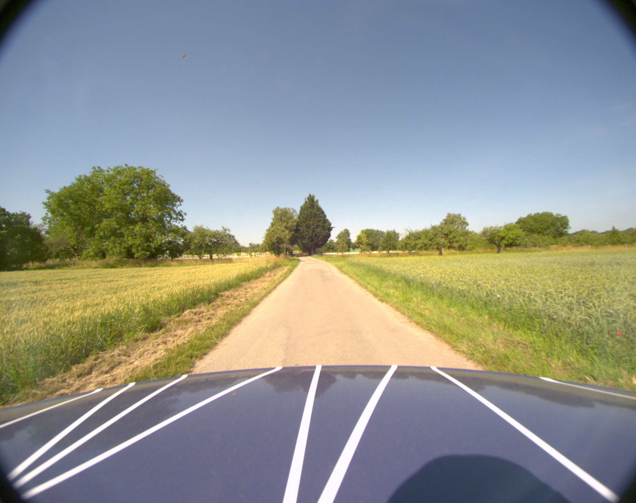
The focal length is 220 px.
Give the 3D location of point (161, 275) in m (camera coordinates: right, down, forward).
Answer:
(-10.41, 1.41, 14.74)

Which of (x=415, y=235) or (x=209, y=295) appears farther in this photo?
(x=415, y=235)

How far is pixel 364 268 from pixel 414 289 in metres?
6.10

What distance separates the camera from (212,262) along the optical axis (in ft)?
103

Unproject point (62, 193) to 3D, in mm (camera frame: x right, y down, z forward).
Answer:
(-30009, -7049, 26060)

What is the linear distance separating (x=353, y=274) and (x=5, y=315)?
13212 millimetres

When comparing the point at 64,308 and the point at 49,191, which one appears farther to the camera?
the point at 49,191

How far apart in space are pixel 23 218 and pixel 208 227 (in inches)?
794

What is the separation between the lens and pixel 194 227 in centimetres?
3248

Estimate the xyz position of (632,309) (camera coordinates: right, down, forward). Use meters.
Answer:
(5.05, 0.89, 3.59)

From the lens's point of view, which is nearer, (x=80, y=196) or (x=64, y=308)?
(x=64, y=308)

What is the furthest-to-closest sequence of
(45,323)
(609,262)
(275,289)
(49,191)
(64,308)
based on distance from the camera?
(49,191), (609,262), (275,289), (64,308), (45,323)

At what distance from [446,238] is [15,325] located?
3799cm

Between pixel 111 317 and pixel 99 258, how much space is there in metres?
32.9

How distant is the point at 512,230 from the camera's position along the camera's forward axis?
1282 inches

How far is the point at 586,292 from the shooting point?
4.67 metres

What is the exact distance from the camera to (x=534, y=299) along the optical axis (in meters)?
4.68

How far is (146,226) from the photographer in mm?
30547

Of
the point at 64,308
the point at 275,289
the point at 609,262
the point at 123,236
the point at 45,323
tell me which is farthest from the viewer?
the point at 123,236

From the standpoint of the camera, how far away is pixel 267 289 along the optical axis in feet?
31.5

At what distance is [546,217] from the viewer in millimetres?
76206

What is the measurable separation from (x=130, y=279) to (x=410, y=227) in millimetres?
33882

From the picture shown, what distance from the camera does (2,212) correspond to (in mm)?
25185
